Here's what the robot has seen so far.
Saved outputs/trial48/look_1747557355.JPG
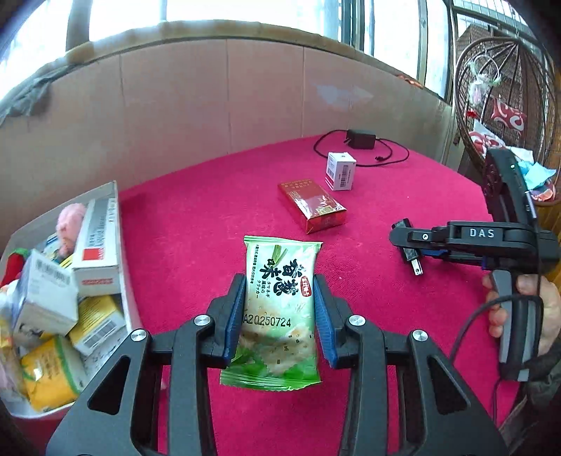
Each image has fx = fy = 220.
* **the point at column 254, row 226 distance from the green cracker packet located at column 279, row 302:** 150 millimeters
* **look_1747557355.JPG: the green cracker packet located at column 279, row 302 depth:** 105 millimeters
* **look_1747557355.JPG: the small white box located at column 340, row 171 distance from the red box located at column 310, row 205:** 92 millimeters
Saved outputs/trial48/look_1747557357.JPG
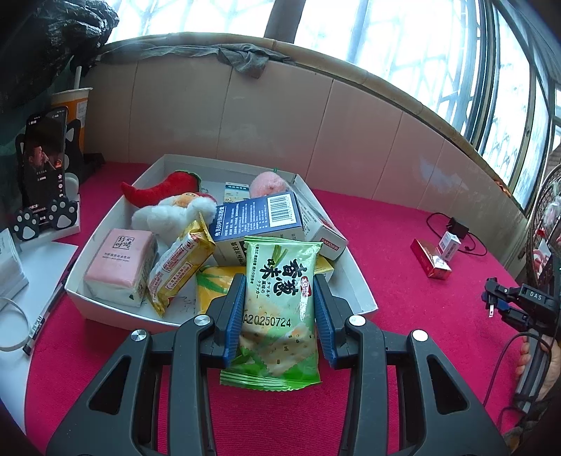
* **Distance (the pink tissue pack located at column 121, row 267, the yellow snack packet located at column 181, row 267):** 55 millimeters
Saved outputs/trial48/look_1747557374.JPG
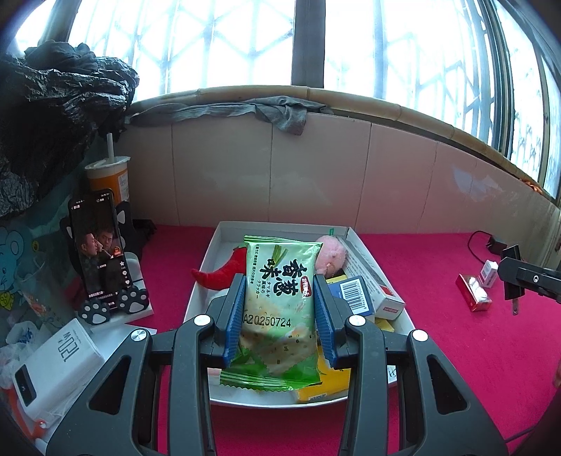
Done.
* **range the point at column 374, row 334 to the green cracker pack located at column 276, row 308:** 51 millimeters
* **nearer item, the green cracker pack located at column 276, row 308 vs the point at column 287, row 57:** the green cracker pack located at column 276, row 308
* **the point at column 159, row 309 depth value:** 246 millimeters
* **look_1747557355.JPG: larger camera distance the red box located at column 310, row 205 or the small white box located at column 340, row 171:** the small white box
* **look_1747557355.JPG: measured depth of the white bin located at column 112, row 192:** 255 millimeters
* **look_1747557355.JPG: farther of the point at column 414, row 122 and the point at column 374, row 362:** the point at column 414, row 122
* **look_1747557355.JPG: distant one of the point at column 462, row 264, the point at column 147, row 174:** the point at column 147, row 174
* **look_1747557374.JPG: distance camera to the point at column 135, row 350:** 56 millimeters
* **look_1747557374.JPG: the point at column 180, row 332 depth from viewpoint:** 70 millimeters
